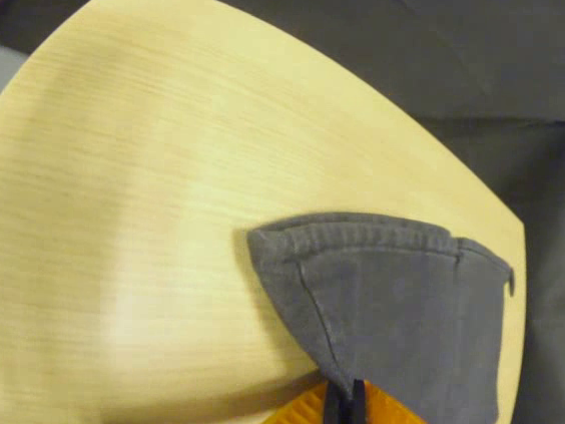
pixel <374, 77> depth (from camera) (inches):
32.4
distance between pixel <556, 251> and pixel <442, 109> (inches):
24.6
camera depth of pixel <442, 109> (inches):
36.0
distance camera to pixel <556, 251> (inches):
26.3
